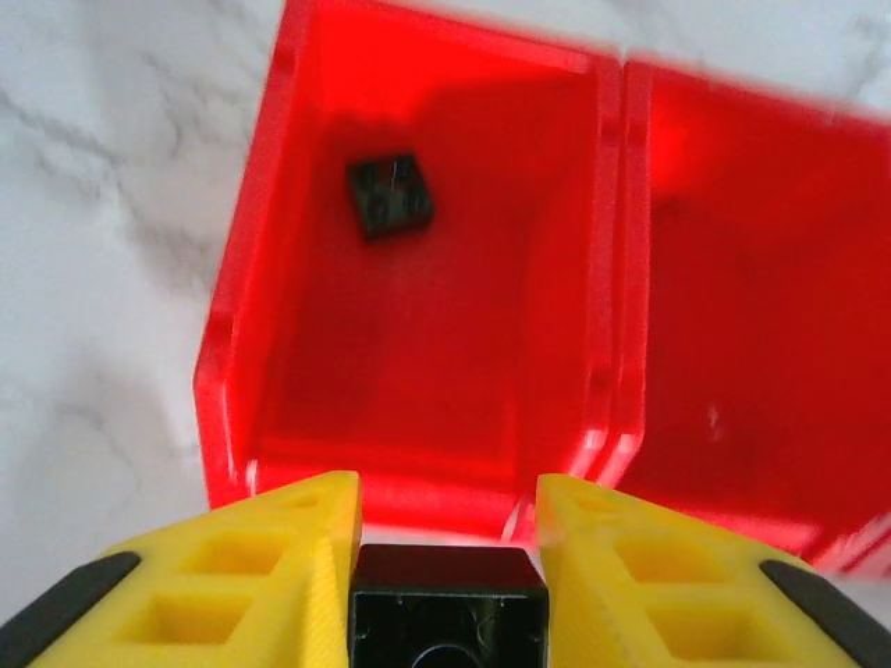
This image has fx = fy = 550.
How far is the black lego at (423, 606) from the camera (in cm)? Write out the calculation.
Real size ≈ 2.9 cm
Endpoints: (350, 606), (547, 606)
Size in pixels = 547 - 350 = 197 px
Depth = focal length × real size / size in pixels = 550 × 2.9 / 197 = 8.1 cm
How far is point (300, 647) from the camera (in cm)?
6.3
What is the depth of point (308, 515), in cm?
7.5
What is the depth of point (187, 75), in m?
0.251
